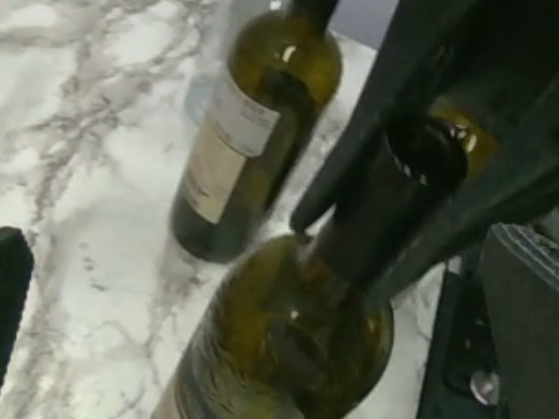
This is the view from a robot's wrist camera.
| the spot at pixel [554, 166] camera distance (m) | 0.224 |
| more remote of the spot at pixel [381, 333] and the spot at pixel [10, 239] | spot at pixel [381, 333] |
| viewer distance to the spot at pixel [43, 370] (m) | 0.530 |
